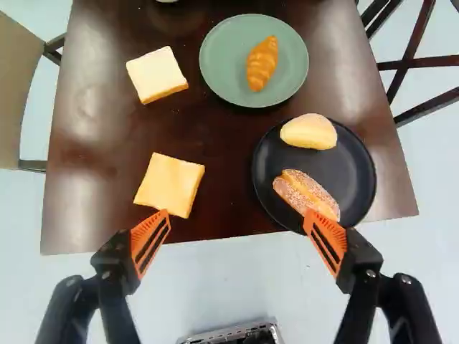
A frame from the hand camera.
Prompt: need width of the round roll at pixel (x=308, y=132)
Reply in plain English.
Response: Approximately 6.6cm.

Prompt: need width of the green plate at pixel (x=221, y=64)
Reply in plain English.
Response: Approximately 25.9cm.

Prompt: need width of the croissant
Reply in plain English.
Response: Approximately 6.6cm.

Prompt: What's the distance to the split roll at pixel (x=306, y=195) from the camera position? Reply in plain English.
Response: Depth: 30.0cm.

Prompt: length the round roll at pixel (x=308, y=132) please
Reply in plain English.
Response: I make the round roll at pixel (x=308, y=132) about 10.9cm.

